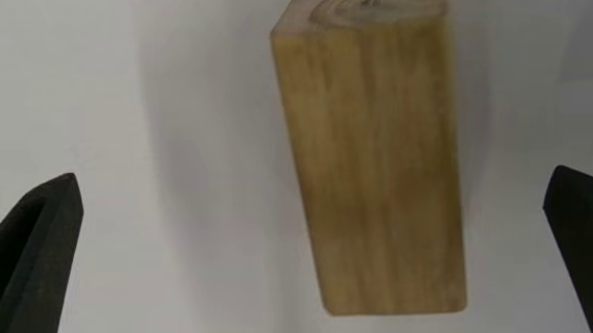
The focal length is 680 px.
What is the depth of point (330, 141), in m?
0.113
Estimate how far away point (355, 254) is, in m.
0.124
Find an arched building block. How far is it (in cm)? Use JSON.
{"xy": [372, 153], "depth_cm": 11.3}
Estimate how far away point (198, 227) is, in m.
0.169
